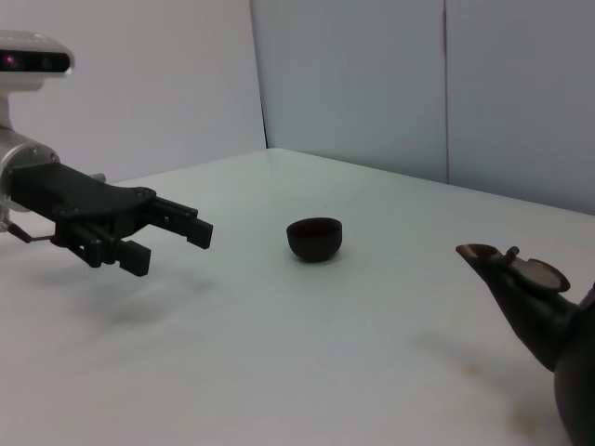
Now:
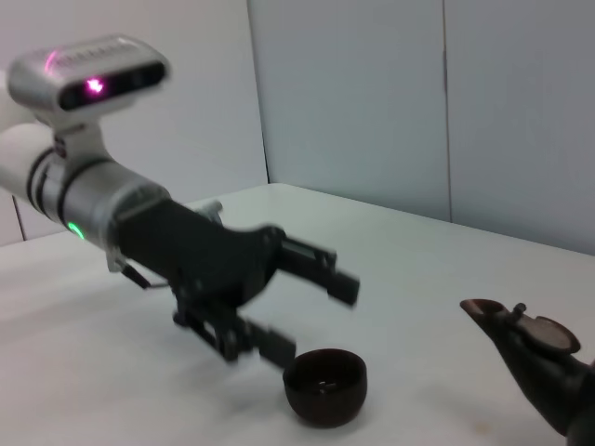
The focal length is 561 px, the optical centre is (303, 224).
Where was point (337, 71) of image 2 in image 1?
[334, 32]
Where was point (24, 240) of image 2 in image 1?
hidden
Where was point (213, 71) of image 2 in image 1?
[209, 32]
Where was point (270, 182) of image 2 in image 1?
[268, 147]
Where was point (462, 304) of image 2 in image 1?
[457, 248]
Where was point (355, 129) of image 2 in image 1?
[353, 92]
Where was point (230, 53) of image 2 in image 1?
[226, 14]
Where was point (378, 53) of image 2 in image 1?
[377, 13]
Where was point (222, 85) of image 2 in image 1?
[219, 46]
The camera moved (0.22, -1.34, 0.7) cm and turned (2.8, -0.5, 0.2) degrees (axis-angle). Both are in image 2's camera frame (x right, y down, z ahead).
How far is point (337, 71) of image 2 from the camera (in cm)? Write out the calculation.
In image 1: (334, 32)
Lens distortion: small
Corrected for the turn = (334, 32) rotated by (-2.8, 0.5, -0.2) degrees = (338, 62)
Parallax in y = 62 - 71 = -9 px, too small to triangulate
Depth by eye ≈ 79.6 cm
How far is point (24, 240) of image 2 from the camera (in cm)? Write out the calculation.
In image 1: hidden, so can't triangulate
Depth by eye ≈ 79.4 cm
